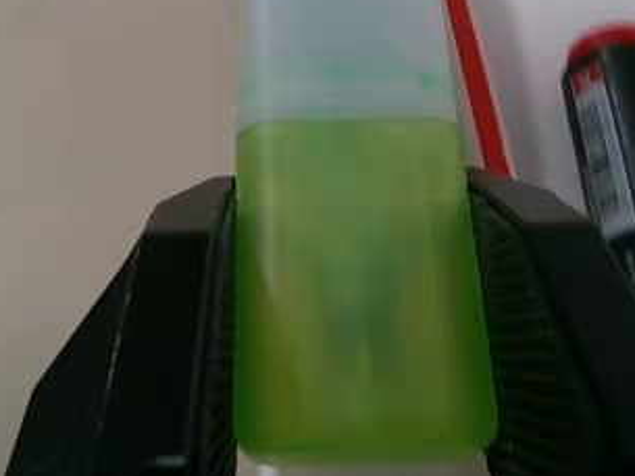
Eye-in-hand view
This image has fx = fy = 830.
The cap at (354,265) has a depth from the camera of 8.5 cm.
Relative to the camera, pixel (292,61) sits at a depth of 9.5 cm.
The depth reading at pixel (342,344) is 8.3 cm.
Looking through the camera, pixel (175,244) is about 7.7 cm away.
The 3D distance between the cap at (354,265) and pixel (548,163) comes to 8.9 cm.
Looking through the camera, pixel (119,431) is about 6.2 cm away.
